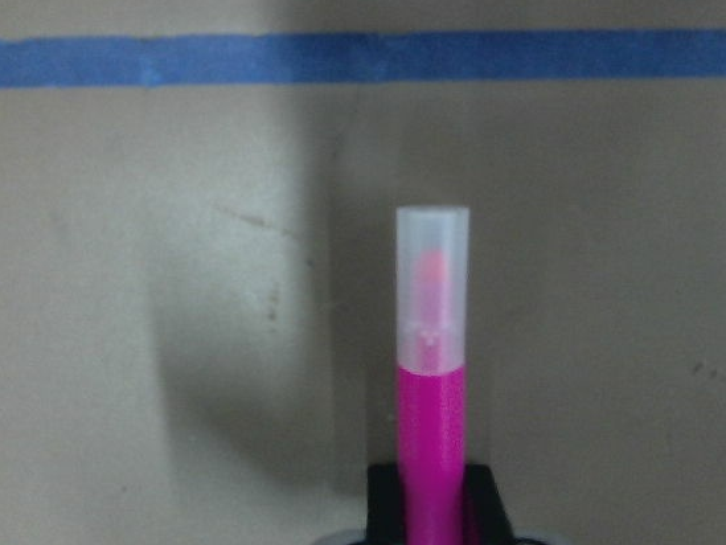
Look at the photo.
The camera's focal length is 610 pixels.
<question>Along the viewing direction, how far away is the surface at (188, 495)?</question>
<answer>~15.4 cm</answer>
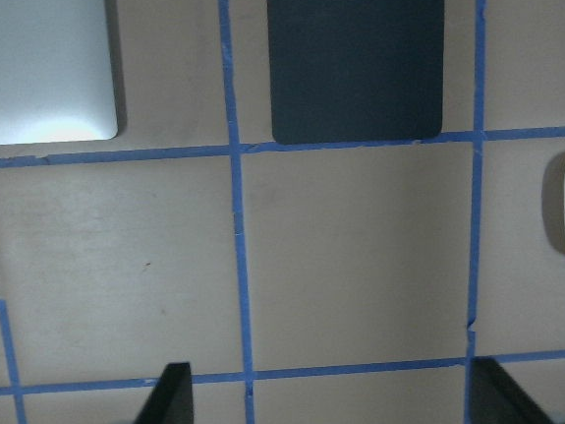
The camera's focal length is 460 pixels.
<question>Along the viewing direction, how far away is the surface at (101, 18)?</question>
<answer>~41.2 cm</answer>
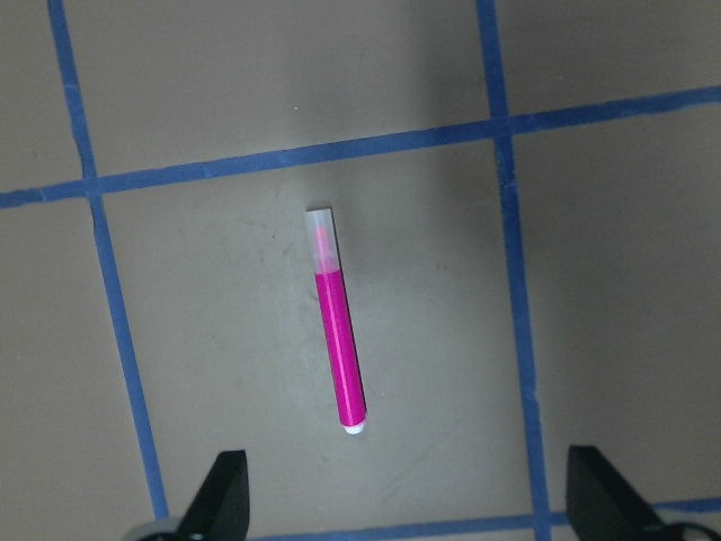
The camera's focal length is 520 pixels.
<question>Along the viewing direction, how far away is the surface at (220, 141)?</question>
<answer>~30.2 cm</answer>
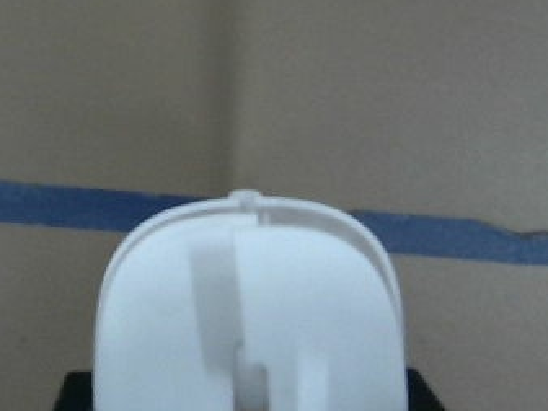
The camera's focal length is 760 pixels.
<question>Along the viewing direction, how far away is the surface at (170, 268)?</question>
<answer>~13.2 cm</answer>
